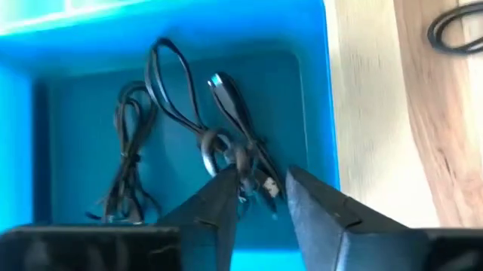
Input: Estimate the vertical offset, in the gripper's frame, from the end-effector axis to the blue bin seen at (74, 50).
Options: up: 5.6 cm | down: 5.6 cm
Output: up: 5.6 cm
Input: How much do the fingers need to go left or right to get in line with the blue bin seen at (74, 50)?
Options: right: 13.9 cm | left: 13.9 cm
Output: left: 13.9 cm
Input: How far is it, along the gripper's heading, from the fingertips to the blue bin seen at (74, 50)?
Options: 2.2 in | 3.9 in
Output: 3.9 in
